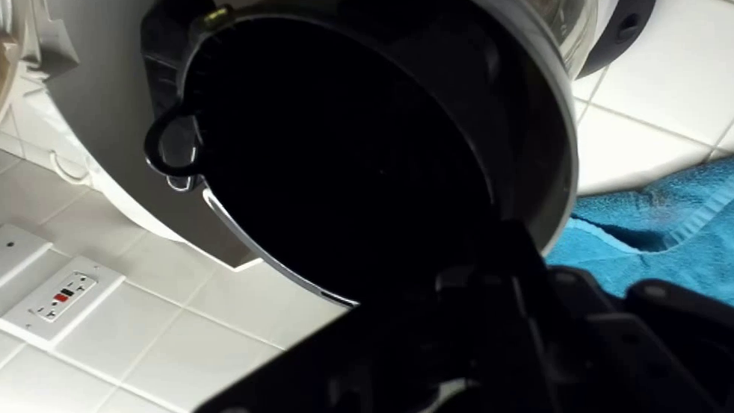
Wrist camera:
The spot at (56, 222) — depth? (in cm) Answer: The depth is 73.6 centimeters.
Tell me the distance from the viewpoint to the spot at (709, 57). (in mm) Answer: Around 409 millimeters.
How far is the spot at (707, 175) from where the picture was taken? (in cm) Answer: 44.8 centimeters.
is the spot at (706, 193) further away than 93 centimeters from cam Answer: no
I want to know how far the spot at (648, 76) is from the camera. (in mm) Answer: Roughly 434 millimeters.
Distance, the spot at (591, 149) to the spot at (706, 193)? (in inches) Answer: I'd say 4.0 inches.
